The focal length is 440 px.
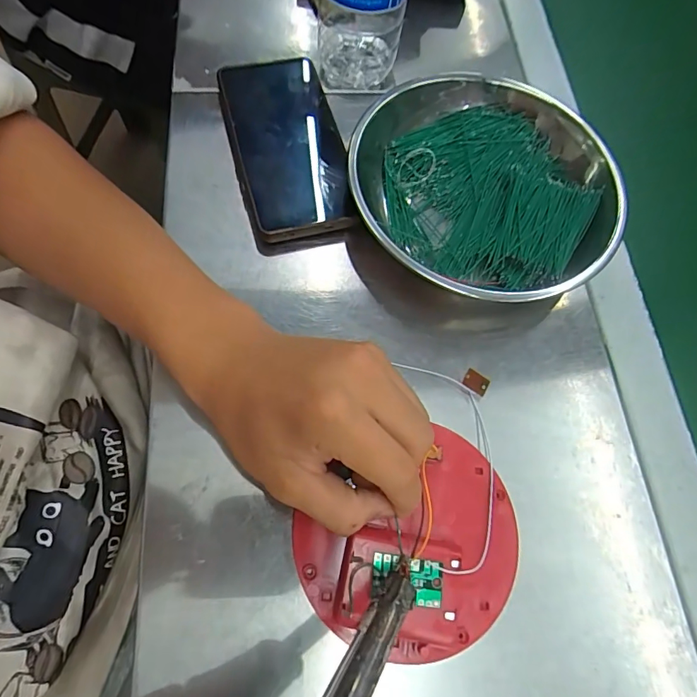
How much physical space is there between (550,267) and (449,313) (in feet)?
0.253

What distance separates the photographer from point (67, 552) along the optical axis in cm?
28.6

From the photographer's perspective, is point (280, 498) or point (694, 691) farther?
point (694, 691)

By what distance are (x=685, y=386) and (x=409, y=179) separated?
40.86 inches

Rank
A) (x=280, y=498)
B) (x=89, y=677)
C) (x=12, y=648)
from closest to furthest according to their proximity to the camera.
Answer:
(x=280, y=498), (x=12, y=648), (x=89, y=677)

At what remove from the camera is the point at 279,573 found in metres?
0.496

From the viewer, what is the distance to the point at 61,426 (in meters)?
0.318

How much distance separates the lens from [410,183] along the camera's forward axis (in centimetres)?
33.1

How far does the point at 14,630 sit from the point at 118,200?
10.81 inches

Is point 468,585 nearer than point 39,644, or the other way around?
point 468,585

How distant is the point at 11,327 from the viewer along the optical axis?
28.1 cm

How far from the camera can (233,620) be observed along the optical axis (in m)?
0.464

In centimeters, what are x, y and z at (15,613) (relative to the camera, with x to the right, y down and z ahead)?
(-21.0, 16.7, 27.8)

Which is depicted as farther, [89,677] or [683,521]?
[89,677]

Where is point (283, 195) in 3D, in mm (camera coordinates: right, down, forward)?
(-45, -107, 309)

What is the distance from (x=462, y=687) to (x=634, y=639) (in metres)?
0.100

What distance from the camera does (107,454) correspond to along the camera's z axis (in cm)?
31.2

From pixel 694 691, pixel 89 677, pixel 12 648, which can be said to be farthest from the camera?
pixel 89 677

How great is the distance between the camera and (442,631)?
21.6cm

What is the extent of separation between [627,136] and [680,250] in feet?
0.986

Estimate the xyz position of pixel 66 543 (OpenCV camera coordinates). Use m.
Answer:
(-0.182, 0.126, 0.286)

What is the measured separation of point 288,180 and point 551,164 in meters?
0.202

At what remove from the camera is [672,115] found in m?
0.850
